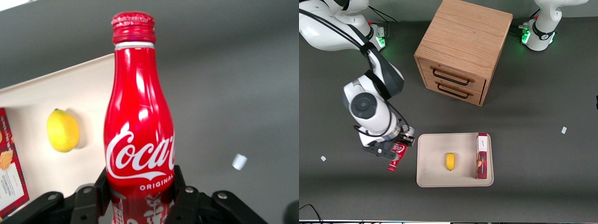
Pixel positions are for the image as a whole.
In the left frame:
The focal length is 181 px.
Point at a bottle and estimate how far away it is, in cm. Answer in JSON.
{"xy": [139, 126], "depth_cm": 10.2}
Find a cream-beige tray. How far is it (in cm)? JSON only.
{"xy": [52, 98], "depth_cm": 37.9}
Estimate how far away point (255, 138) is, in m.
0.366
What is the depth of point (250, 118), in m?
0.364
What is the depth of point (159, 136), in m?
0.106
